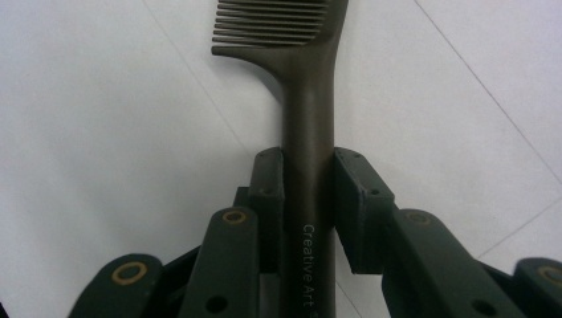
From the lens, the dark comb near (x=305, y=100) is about 88 millimeters away.
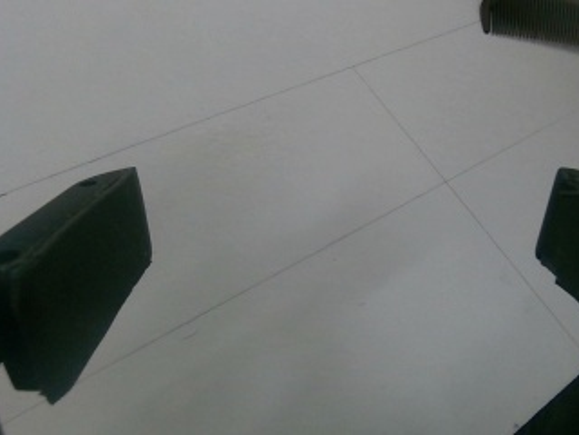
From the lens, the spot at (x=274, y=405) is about 154 millimeters away.
